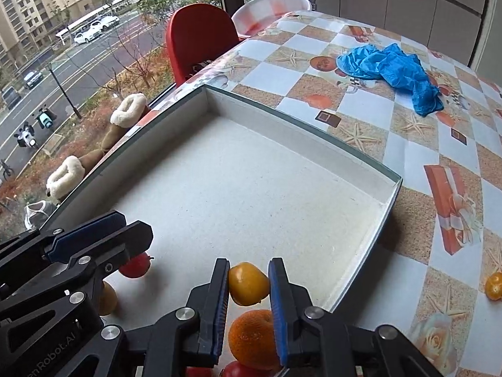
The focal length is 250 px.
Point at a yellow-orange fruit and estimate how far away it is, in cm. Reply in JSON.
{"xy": [248, 284], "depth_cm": 10.5}
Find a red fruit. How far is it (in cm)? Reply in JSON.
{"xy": [242, 376], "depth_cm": 11.3}
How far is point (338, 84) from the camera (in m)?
0.271
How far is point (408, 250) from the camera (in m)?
0.158
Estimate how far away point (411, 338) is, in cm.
12.4
